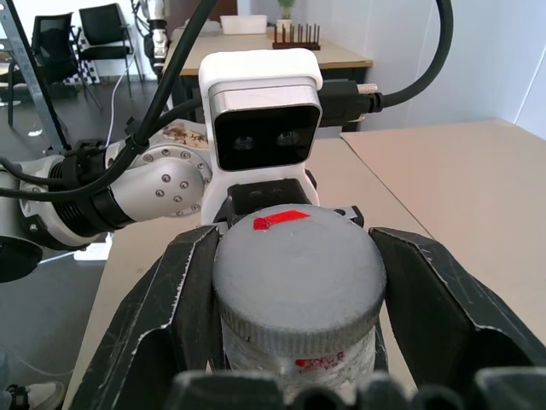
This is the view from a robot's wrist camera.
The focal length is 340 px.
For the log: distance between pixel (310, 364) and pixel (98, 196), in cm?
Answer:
19.1 cm
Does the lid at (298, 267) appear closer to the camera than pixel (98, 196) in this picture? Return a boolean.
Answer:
true
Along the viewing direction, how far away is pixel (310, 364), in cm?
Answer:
8.0 cm
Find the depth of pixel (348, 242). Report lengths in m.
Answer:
0.094 m
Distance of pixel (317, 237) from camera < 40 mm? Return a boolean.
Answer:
false
